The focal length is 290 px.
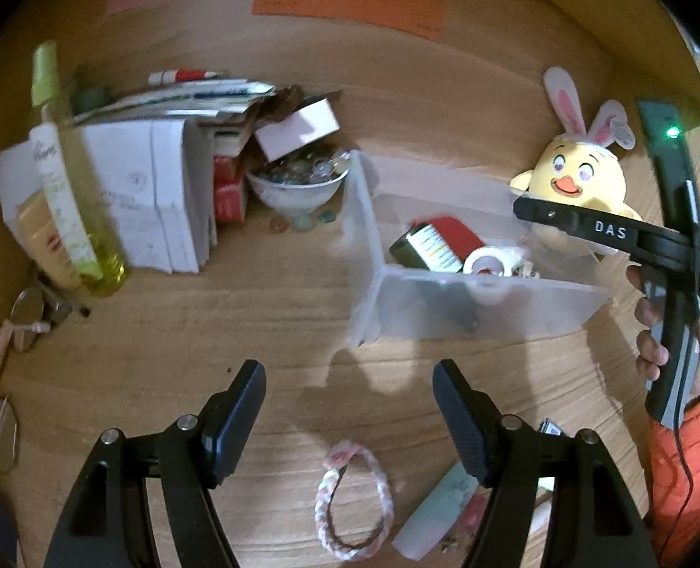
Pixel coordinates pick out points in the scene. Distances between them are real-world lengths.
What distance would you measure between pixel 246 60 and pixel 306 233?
0.677 feet

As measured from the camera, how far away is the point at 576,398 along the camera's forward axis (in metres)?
0.19

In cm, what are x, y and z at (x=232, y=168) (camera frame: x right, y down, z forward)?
(-10.1, -10.1, 22.3)

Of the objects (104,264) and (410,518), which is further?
(104,264)

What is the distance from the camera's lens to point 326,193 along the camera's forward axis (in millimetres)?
265

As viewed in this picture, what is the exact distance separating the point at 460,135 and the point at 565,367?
31.1 cm

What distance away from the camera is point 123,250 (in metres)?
0.20

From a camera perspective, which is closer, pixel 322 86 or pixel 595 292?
pixel 595 292

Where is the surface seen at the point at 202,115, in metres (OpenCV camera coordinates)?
(-0.097, -0.112, 0.150)

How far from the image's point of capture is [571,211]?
14.3 cm

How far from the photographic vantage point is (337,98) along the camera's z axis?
0.891 ft

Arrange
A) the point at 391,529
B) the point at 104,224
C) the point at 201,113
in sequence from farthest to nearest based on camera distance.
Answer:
the point at 104,224, the point at 201,113, the point at 391,529

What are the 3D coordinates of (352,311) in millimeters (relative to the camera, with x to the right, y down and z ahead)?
(2, 20, 216)

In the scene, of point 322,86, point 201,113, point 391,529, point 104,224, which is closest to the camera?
point 391,529

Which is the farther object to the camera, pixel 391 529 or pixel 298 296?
pixel 298 296

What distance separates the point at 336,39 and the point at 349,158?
0.464 ft

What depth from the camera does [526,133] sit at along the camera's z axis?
1.094ft

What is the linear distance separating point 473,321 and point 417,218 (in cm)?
15.3

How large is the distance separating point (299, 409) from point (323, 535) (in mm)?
81

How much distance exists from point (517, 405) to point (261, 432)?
18.8cm

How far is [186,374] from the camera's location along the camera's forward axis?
16.6cm

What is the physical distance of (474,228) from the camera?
33.0 centimetres

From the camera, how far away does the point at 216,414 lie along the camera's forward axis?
7.6cm
